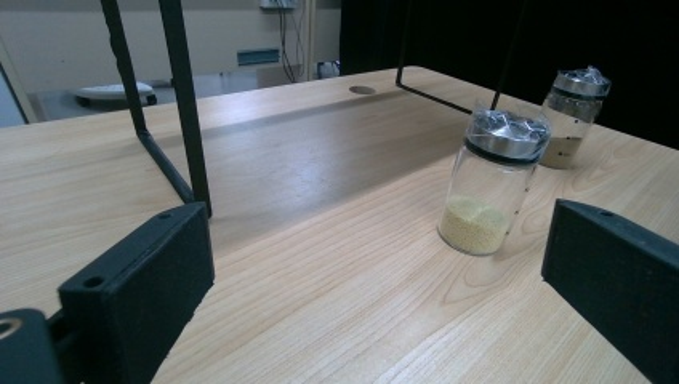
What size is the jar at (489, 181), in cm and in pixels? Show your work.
Physical size: about 13.2 cm
Endpoints: (463, 252), (515, 114)
Size in the image = sqrt((515 - 463)^2 + (252 - 114)^2) = 147 px
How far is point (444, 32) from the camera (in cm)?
137.9
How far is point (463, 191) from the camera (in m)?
0.313
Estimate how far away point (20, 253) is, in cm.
28.6
